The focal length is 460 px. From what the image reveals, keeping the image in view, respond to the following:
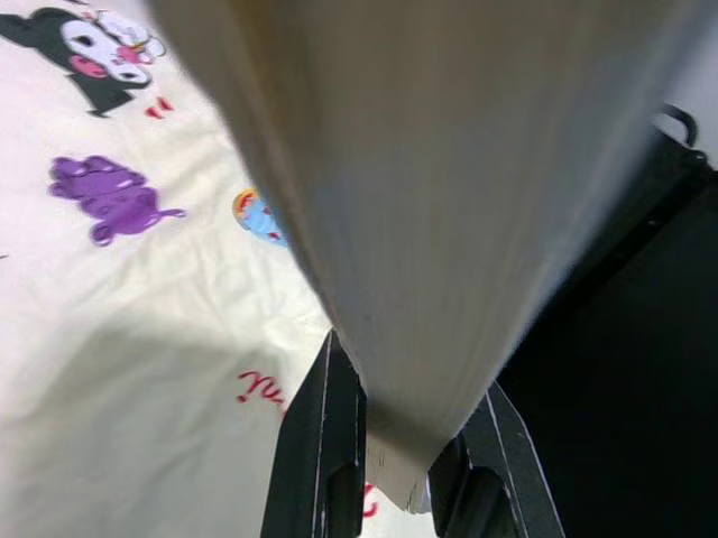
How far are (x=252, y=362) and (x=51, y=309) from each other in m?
0.137

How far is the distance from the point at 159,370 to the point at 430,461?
0.867 feet

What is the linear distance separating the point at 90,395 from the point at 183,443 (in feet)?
0.196

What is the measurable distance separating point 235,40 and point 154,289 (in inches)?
13.37

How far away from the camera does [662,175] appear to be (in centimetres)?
82.7

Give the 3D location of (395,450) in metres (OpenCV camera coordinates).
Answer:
(0.006, 0.035, 0.085)

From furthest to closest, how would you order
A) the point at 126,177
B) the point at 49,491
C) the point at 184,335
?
the point at 126,177
the point at 184,335
the point at 49,491

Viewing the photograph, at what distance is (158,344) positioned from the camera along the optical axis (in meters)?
0.313

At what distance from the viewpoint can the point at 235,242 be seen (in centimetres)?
45.4

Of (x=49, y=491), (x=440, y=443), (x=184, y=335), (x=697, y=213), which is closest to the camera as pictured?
(x=440, y=443)

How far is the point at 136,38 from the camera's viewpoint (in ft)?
2.105

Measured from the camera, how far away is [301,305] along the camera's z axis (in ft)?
1.420

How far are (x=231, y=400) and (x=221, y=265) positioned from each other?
146 mm

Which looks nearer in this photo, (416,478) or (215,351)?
(416,478)

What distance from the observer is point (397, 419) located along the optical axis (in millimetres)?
70

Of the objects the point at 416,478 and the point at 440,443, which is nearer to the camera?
the point at 440,443

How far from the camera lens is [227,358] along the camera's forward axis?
338 mm

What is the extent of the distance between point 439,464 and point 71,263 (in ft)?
1.088

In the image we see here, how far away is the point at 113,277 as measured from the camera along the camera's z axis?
1.101ft

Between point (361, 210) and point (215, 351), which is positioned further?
point (215, 351)

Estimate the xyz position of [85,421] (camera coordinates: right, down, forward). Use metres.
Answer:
(-0.151, 0.087, 0.249)

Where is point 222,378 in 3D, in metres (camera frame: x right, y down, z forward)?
(-0.098, 0.081, 0.322)

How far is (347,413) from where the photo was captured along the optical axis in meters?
0.069
